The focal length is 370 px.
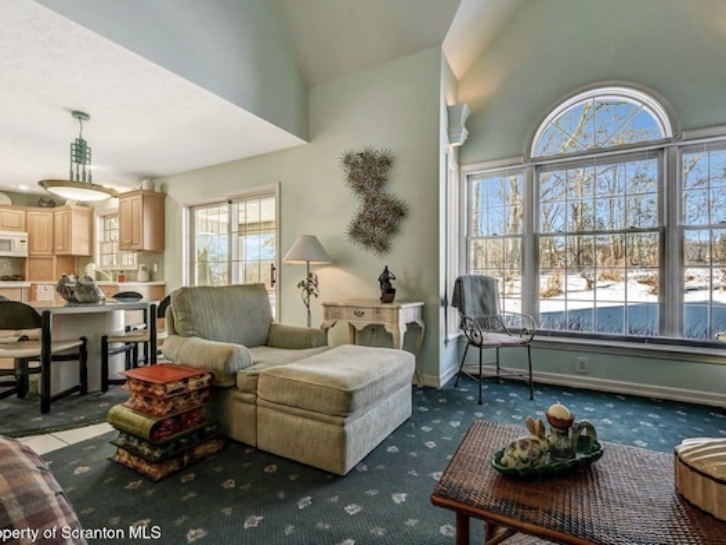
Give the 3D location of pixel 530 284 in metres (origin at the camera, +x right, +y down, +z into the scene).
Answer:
(1.65, 0.11, 3.65)

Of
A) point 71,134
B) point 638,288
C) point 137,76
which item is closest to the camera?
point 137,76

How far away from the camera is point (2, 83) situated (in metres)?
2.82

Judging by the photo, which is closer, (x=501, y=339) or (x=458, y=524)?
(x=458, y=524)

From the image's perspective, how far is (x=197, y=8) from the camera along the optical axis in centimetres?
288

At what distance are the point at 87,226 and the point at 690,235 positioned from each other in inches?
327

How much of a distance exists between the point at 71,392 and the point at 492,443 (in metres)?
3.43

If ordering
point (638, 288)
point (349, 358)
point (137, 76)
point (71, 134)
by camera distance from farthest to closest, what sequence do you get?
point (71, 134)
point (638, 288)
point (137, 76)
point (349, 358)

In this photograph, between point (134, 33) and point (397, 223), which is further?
point (397, 223)

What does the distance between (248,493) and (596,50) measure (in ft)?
14.1

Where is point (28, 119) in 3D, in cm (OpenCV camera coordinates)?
(-315, -144, 346)

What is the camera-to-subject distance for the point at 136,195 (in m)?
5.38

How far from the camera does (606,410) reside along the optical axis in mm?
2828

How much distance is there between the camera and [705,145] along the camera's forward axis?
2.97 m

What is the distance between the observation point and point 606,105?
3.33m

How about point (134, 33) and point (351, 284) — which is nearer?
point (134, 33)

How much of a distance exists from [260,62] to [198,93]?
81 centimetres

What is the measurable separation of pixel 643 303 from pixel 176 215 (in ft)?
18.8

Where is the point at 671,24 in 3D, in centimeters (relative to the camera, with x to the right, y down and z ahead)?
(254, -205, 299)

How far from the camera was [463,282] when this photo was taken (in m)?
3.34

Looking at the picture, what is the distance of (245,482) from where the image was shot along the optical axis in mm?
1878

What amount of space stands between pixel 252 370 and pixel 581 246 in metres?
3.09

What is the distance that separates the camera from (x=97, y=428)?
8.38 ft
